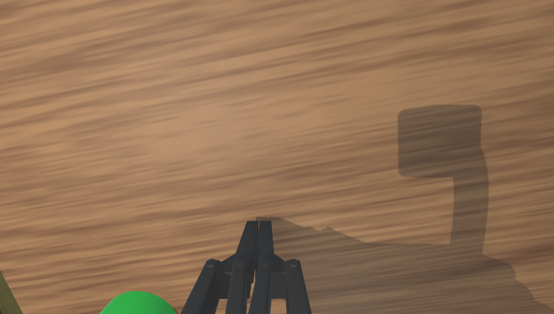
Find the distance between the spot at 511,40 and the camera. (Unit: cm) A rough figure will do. approx. 13 cm
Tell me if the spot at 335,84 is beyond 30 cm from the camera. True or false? false
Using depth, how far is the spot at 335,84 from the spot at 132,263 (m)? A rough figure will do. approx. 0.22 m
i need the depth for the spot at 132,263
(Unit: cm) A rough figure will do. approx. 17 cm
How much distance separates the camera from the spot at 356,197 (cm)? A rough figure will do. approx. 15 cm
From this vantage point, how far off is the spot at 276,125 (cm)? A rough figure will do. approx. 14 cm
